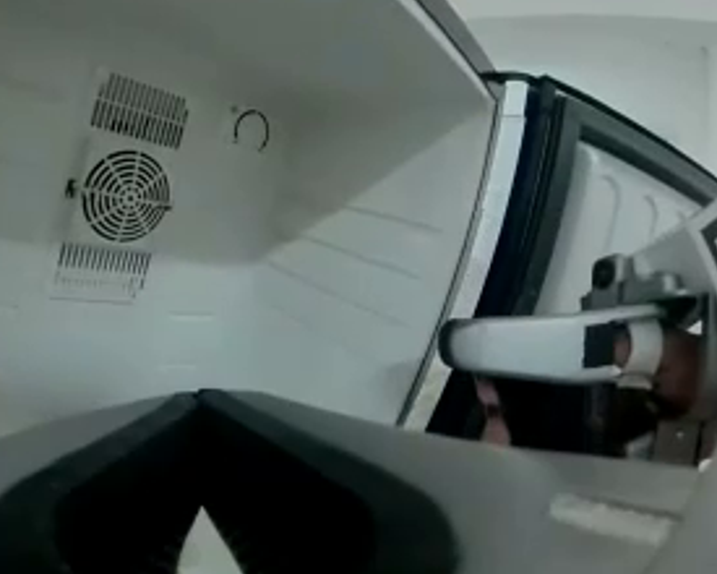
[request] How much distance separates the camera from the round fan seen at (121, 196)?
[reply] 29.1 centimeters
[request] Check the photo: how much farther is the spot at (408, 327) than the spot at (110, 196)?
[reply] 8.4 centimeters
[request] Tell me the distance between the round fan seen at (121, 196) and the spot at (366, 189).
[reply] 23.2 centimeters
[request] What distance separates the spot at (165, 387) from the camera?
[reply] 41.4 centimeters
